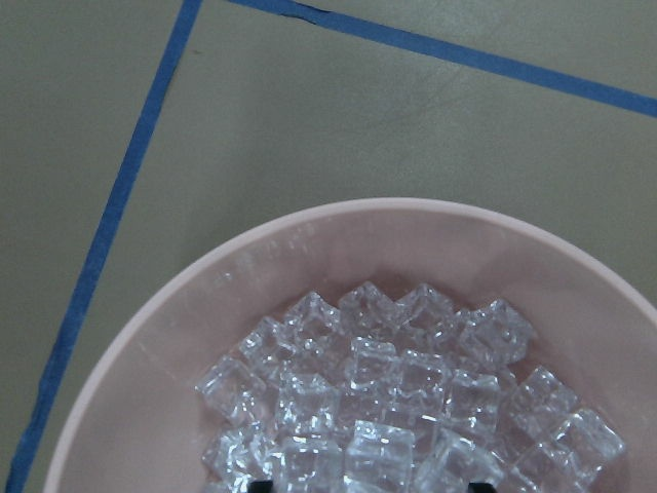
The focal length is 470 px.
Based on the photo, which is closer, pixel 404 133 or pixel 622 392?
pixel 622 392

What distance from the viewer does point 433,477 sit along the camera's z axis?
0.587 ft

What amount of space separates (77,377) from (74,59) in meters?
0.166

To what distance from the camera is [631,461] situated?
16.9 cm

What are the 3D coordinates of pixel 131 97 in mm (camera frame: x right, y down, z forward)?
(-104, -78, 250)

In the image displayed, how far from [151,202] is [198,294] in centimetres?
11.0

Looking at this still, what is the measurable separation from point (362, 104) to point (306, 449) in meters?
0.168

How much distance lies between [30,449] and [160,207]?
0.430 ft

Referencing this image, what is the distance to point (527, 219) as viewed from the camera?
0.788ft

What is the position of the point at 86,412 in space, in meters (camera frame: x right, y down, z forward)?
(-0.069, 0.048, 0.135)

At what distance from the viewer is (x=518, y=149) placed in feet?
0.804

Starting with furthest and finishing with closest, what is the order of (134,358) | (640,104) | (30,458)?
(640,104)
(30,458)
(134,358)

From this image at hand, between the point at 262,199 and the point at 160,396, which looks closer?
the point at 160,396

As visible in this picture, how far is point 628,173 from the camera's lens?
24.4 centimetres

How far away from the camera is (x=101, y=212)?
242 mm

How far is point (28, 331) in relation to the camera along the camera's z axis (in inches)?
9.22

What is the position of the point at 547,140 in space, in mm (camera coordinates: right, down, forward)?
(113, -54, 246)

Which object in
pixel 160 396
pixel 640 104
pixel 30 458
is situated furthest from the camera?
pixel 640 104

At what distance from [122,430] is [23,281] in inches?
4.98

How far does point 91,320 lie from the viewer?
0.770ft

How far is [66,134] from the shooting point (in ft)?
0.813

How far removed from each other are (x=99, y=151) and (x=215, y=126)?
61 mm
